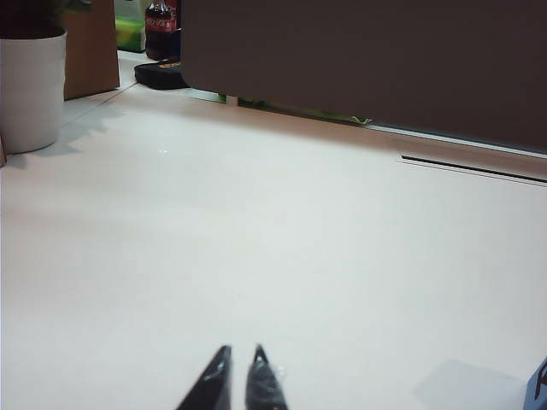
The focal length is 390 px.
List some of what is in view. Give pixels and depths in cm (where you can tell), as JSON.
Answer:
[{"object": "cola bottle", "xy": [161, 20], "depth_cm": 93.7}, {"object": "blue block", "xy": [540, 385]}, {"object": "white pot", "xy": [32, 90], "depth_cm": 46.2}]

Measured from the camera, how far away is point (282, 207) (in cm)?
47.6

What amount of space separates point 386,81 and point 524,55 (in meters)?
0.237

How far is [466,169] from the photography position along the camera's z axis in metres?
0.678

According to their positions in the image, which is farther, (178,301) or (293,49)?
(293,49)

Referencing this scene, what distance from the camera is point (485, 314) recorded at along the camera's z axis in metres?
0.361

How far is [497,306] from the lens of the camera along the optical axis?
0.375 metres

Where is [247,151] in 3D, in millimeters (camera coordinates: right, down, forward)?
(-52, -86, 609)

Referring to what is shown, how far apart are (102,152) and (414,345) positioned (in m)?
0.455

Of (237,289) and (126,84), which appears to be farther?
(126,84)

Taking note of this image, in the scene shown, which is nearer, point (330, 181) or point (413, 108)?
point (330, 181)

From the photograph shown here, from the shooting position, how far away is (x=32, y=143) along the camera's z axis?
19.73 inches

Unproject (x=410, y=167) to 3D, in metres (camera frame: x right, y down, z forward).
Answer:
(0.217, -0.064, 0.649)

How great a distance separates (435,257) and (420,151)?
34.6cm

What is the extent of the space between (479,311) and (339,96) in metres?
0.505

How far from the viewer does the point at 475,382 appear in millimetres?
294

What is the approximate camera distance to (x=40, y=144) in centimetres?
51.1

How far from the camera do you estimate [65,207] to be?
1.352ft
